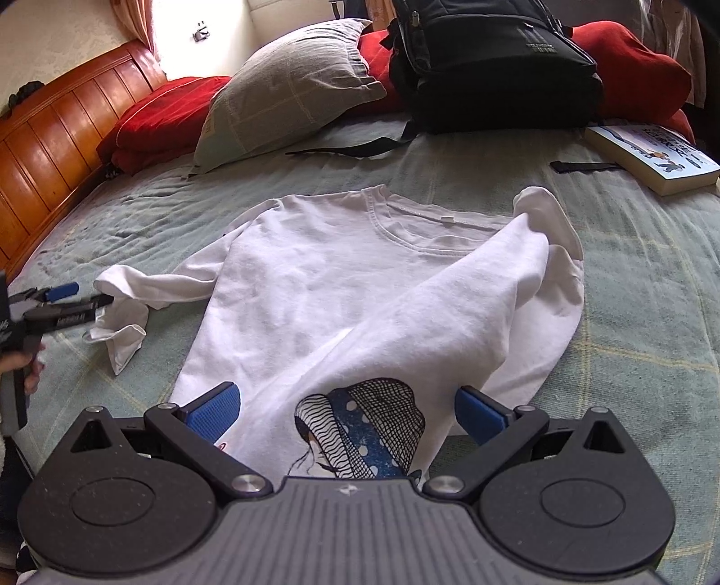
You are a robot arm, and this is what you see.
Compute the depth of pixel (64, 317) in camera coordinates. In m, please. I'd say 0.245 m.
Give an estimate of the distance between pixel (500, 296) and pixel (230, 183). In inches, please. Close to 20.9 in.
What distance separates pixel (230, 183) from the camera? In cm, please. 54.3 cm or so.
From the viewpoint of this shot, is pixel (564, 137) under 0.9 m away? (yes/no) yes
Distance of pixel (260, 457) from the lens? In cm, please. About 11.9 cm.
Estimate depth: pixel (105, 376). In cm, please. Roughly 29.6 cm from the viewpoint.
